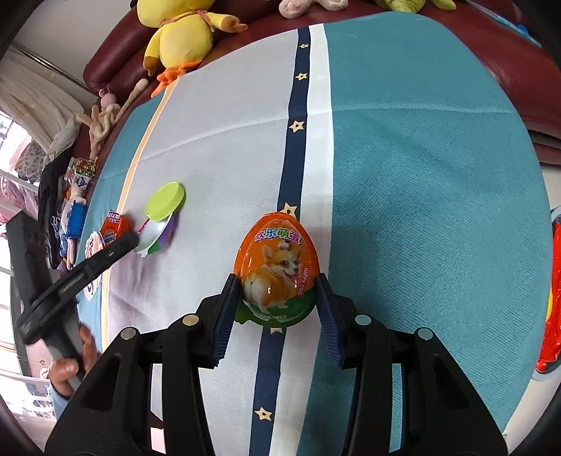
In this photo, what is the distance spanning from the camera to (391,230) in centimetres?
13.6

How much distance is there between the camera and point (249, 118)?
0.230m

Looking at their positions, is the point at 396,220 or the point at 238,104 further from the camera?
the point at 238,104

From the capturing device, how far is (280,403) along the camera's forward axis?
0.131 meters

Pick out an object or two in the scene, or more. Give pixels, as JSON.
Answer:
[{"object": "red wrapper", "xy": [555, 297]}]

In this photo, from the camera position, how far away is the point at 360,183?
0.508 feet

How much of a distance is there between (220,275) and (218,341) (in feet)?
0.396

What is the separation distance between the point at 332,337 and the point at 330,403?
0.100 m

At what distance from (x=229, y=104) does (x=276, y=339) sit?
0.284 metres

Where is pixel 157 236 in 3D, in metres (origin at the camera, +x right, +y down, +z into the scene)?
(-0.136, 0.012, 0.219)

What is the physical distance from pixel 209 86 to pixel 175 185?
204 mm

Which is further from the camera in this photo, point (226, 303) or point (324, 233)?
point (324, 233)

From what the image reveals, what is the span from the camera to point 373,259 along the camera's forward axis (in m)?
0.137

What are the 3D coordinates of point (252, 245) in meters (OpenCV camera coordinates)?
(-0.013, 0.011, 0.116)

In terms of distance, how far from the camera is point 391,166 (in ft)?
0.481

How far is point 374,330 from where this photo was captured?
67 mm

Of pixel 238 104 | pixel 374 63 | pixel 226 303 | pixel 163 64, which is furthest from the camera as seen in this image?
pixel 163 64

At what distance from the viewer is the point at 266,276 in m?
0.103
